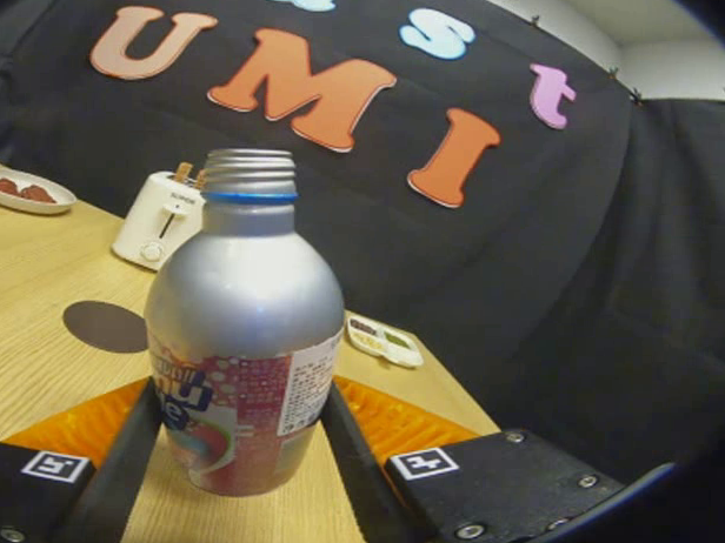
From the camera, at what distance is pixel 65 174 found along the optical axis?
72.1 centimetres

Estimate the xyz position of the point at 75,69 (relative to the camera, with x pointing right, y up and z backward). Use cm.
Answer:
(-72.4, 64.1, -66.0)

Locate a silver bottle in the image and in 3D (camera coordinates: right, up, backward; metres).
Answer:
[243, 304], at (-0.031, -0.011, -0.098)

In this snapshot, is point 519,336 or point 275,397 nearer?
point 275,397

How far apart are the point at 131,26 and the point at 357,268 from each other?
3.145 feet

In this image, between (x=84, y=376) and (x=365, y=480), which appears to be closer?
(x=365, y=480)

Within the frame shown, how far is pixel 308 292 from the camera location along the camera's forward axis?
109 mm

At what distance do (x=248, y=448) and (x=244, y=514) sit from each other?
0.156 meters

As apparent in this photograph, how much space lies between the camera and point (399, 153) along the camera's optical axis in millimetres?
855

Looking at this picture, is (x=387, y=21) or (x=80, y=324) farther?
(x=387, y=21)

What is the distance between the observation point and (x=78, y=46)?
0.639 metres

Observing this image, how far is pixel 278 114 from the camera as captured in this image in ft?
2.595

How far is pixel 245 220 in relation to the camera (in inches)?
4.02

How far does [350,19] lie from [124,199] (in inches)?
31.45

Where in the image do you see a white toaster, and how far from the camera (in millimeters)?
[163, 220], 526 millimeters

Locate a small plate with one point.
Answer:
[22, 189]

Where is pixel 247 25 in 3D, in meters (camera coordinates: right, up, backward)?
(-0.228, 0.709, -0.728)

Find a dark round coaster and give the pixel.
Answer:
(104,326)

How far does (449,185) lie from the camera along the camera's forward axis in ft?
2.910

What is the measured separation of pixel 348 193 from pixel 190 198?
0.407 metres

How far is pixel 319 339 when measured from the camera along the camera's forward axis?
11.2cm
